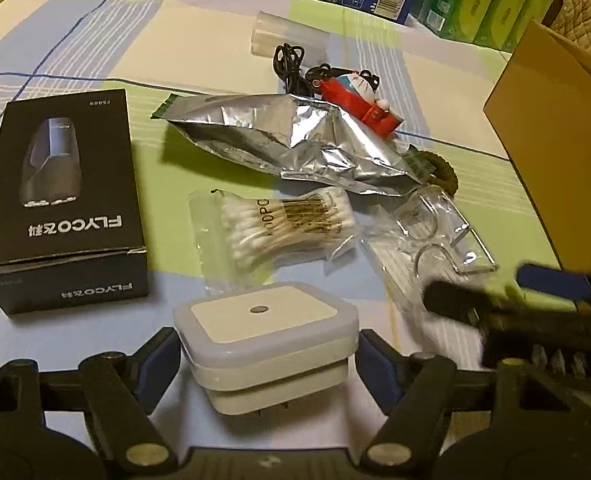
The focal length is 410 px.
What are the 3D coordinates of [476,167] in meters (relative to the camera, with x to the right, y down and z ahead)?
(0.167, -0.067, 0.356)

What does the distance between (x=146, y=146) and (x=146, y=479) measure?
248mm

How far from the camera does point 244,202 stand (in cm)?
22.6

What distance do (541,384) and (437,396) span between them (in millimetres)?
27

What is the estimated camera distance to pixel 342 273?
247mm

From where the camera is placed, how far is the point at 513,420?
6.7 cm

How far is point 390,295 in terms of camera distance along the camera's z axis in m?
0.245

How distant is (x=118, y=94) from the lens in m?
0.223

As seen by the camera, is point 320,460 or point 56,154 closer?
point 320,460

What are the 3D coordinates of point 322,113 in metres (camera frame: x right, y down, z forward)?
(0.019, -0.084, 0.268)

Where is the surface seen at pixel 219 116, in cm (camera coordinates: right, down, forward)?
(-4.6, -7.5, 24.5)

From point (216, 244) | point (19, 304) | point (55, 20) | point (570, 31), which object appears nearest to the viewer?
point (19, 304)

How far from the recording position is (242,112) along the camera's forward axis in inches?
9.92

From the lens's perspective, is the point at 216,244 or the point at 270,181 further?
the point at 270,181

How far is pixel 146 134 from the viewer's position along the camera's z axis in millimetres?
273

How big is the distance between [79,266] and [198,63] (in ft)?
0.803

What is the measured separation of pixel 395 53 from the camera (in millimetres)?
452

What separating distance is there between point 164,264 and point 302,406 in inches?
4.06

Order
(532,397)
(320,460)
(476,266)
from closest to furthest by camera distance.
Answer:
(320,460) → (532,397) → (476,266)

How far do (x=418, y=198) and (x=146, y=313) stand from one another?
0.590 ft

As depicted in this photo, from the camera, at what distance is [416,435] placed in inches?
2.65

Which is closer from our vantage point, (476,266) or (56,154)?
(56,154)

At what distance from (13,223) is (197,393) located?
0.373 feet
